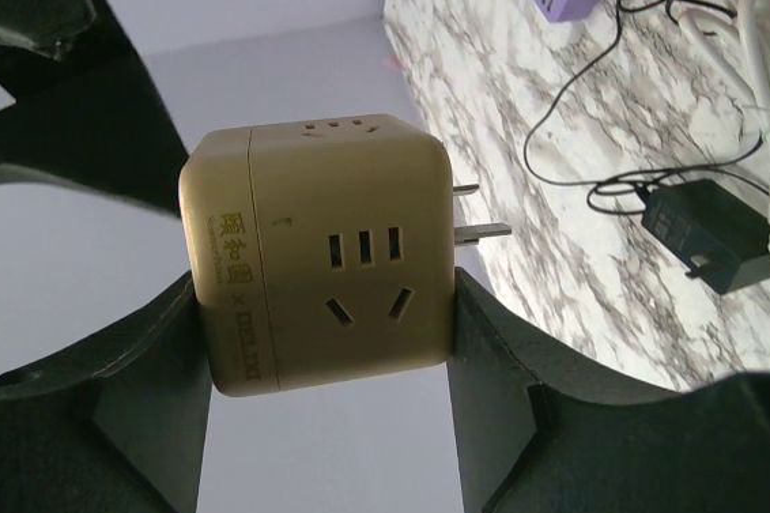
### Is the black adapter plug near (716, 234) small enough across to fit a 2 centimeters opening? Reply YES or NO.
NO

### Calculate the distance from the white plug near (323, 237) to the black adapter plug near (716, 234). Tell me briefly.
Looks like 29.9 centimeters.

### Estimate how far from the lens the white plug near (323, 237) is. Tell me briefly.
Roughly 11.1 centimeters from the viewpoint.

